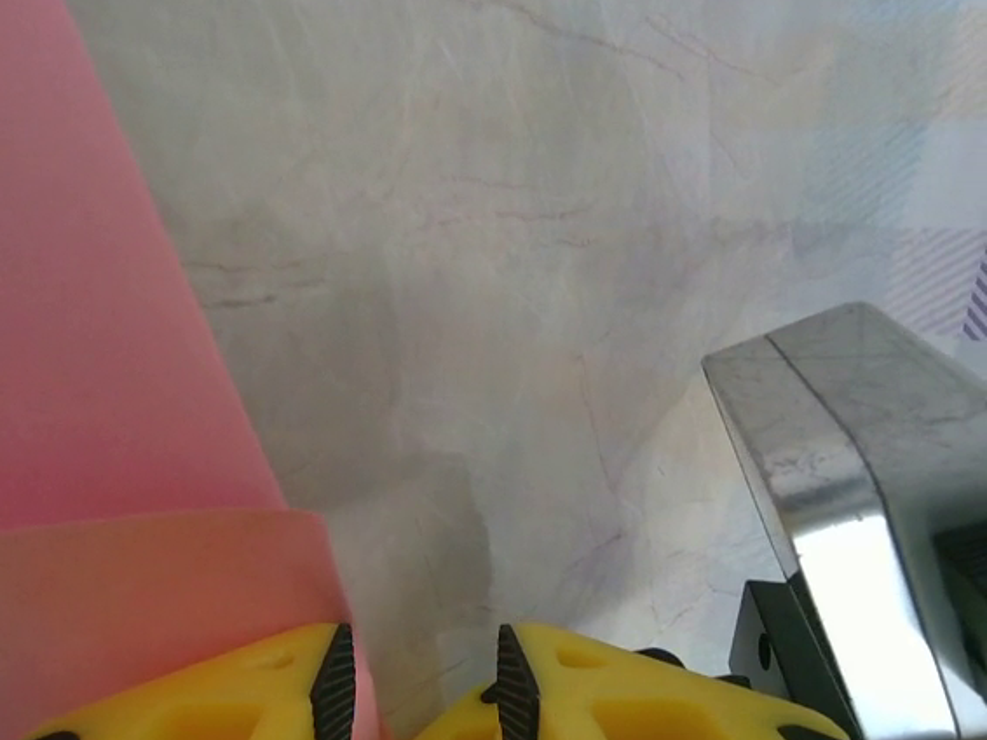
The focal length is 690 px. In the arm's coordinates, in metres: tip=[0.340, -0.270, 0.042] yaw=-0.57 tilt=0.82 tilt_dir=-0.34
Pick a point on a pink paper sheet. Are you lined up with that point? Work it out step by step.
Pink paper sheet: pixel (0, 630)
Where the gripper would land if lowered straight down: (319, 593)
Offset right in the picture: about -0.043 m
Offset up in the picture: about 0.014 m (measured parallel to the ground, though from here the point appears below the landing spot)
Picture right, in the arm's axes = (cos(yaw), sin(yaw)) = (cos(-0.57), sin(-0.57)) = (0.842, -0.540)
Picture up, in the arm's axes = (-sin(yaw), cos(yaw)) = (0.540, 0.842)
Move = offset right * picture right + offset up * picture up = -0.043 * (0.842, -0.540) + 0.014 * (0.540, 0.842) = (-0.029, 0.035) m
New position = tip + move = (0.340, -0.270) + (-0.029, 0.035) = (0.311, -0.235) m
Distance to move = sqrt((-0.029)^2 + 0.035^2) = 0.045 m
Lined up (within 0.02 m)? 0.045 >= 0.02, so no
